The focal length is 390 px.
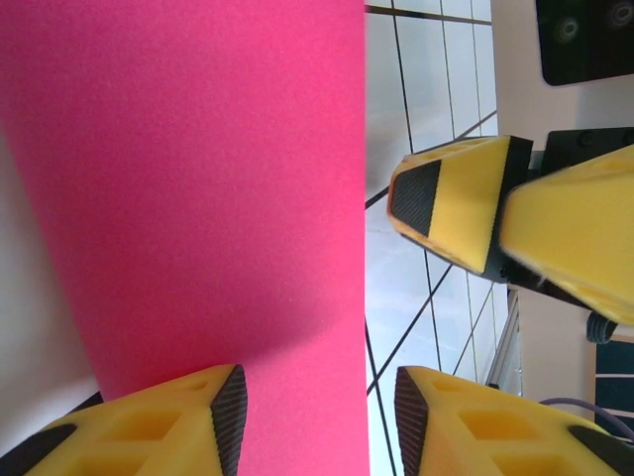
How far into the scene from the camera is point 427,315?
0.983 feet

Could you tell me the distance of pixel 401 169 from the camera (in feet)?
0.459

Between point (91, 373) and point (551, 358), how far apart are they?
754 mm

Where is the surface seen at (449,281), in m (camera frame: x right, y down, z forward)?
(0.117, 0.036, 0.342)

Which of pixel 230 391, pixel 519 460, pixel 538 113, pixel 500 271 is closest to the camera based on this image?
pixel 519 460

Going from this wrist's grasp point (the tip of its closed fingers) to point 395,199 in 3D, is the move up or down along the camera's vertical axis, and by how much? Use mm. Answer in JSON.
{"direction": "up", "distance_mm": 48}

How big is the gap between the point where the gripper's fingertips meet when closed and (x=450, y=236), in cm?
8.4

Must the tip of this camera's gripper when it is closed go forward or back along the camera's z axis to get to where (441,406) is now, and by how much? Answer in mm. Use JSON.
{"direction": "back", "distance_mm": 24}

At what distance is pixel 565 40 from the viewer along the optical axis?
0.149m

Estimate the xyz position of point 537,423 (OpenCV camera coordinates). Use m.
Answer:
(0.036, 0.030, 0.063)

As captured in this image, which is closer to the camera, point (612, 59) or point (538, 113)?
point (612, 59)

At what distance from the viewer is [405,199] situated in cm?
13.7

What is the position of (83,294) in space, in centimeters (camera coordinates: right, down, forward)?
(-5.3, 1.2, 8.9)

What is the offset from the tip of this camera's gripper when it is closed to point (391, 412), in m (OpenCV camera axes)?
(0.048, 0.076, 0.158)

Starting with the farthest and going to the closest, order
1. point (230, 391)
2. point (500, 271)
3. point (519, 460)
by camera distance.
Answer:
point (500, 271) → point (230, 391) → point (519, 460)

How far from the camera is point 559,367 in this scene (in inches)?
26.27

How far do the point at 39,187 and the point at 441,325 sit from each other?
1.015 ft

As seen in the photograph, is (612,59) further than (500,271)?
No

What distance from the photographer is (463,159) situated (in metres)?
0.145

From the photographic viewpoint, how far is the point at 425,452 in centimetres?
7.2

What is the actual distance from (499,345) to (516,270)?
0.430m

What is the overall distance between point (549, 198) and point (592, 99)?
541 mm

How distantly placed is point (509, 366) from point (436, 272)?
38.6 cm

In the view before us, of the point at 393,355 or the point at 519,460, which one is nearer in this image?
the point at 519,460

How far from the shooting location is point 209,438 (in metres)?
0.068

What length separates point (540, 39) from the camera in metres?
0.156
